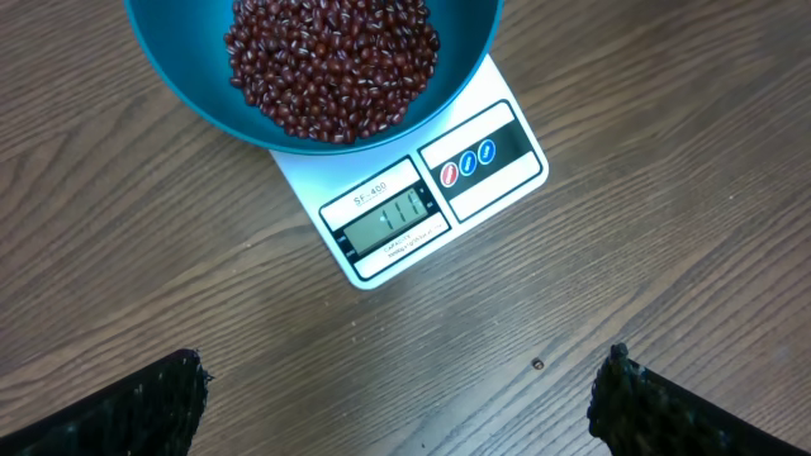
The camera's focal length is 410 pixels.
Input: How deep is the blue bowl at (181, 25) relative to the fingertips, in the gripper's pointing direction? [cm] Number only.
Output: 15.9
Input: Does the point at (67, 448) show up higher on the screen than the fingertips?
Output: no
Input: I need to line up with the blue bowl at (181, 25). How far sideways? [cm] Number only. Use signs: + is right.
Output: -11.3
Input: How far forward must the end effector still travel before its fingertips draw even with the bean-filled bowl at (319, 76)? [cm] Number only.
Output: 16.6
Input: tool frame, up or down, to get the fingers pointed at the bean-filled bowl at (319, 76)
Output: up
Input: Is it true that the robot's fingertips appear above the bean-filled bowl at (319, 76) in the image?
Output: no
